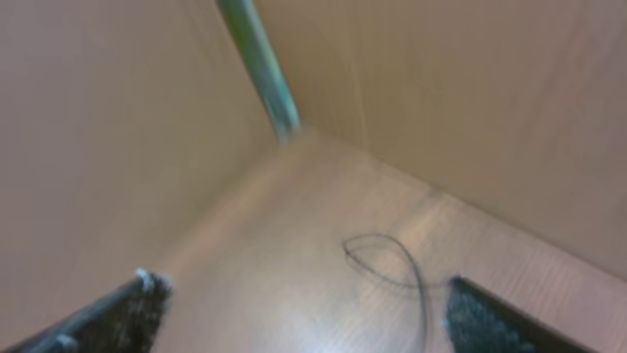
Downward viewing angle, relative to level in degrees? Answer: 52°
